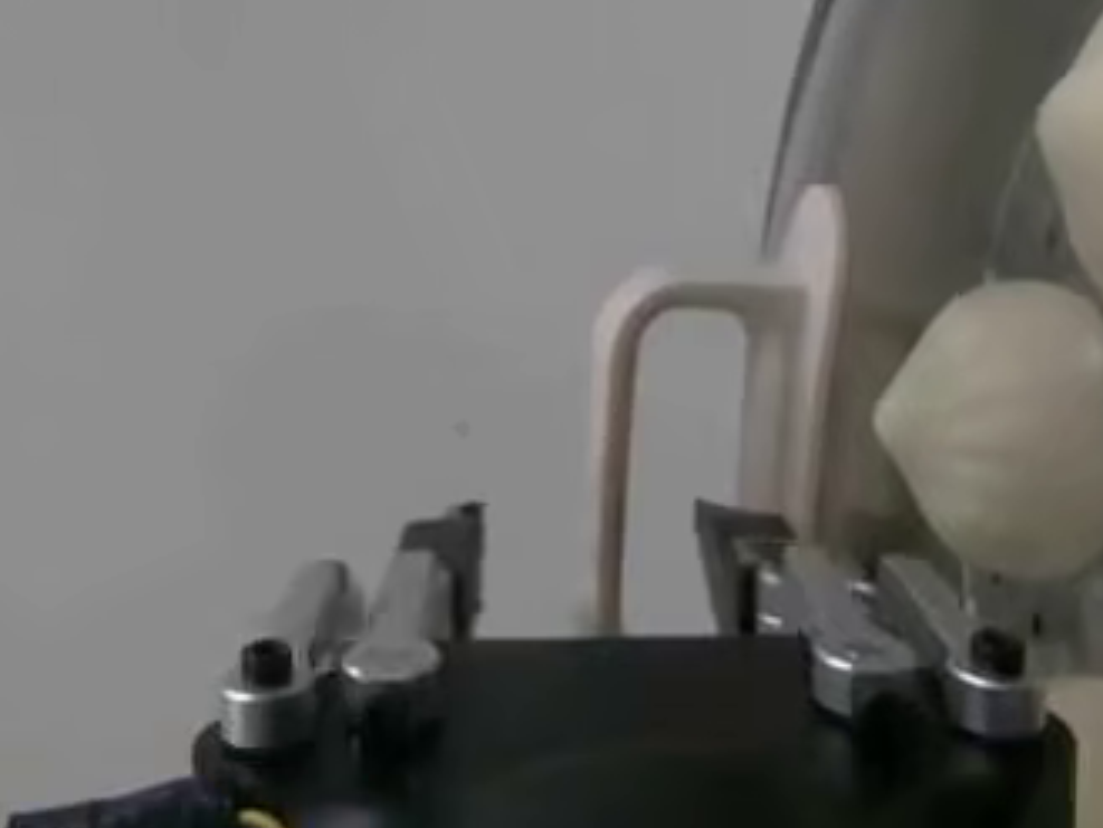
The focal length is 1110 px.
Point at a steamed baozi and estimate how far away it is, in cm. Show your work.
Location: (1004, 420)
Edges: (1004, 283), (1004, 574)
Span in pixels = 574 - 283 = 291 px
True span: about 7.9 cm
Depth = focal length * true span / span in pixels = 1110 * 7.9 / 291 = 30.1 cm
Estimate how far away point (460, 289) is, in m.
0.564
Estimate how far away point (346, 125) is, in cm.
55.6
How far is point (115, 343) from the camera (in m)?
0.564
